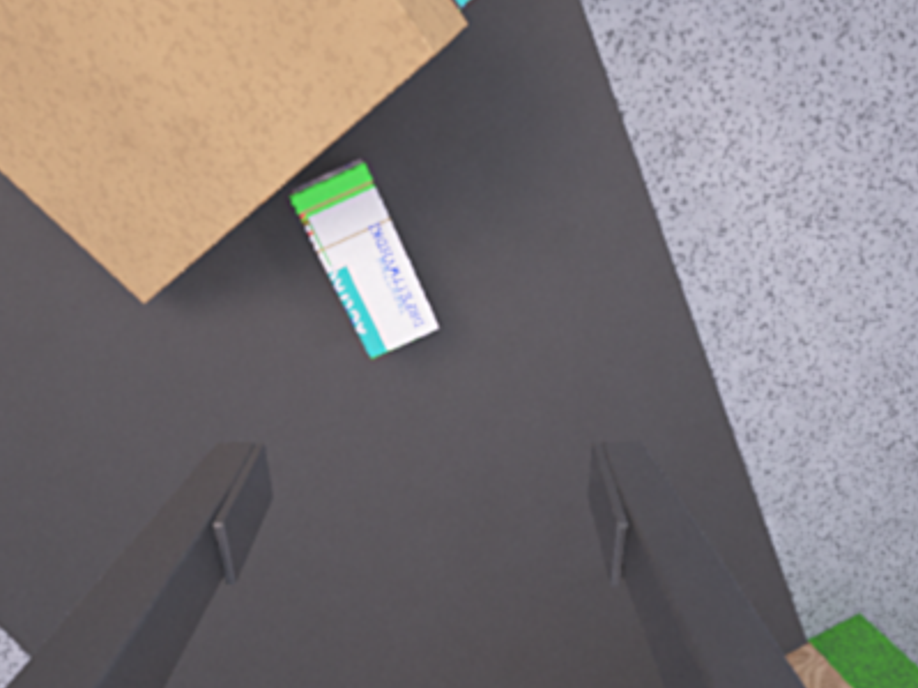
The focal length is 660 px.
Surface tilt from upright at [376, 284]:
90 deg
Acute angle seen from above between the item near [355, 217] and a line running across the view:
67 deg
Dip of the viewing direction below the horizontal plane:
69 deg
